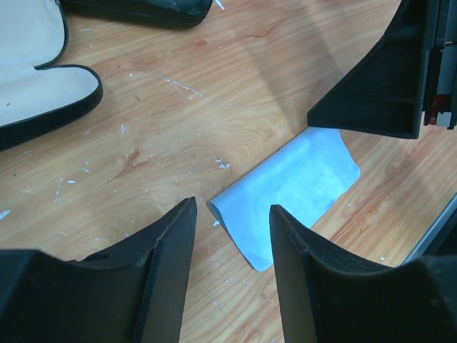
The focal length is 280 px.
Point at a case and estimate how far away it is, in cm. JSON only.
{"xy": [43, 96], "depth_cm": 15.9}
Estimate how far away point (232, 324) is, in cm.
19.0
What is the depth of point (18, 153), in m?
0.16
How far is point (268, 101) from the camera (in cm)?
23.6
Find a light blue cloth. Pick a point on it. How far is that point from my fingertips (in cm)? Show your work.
Where the fingertips would meet: at (231, 208), depth ~ 14.9 cm
Light blue cloth: at (308, 174), depth ~ 23.8 cm
Forward = object depth - fingertip depth = 23.8 - 14.9 = 8.9 cm
Right of the fingertips ~ 6.5 cm
Down from the fingertips ~ -1.8 cm
Total distance = sqrt(forward**2 + right**2 + down**2) = sqrt(8.9**2 + 6.5**2 + (-1.8)**2) = 11.2 cm
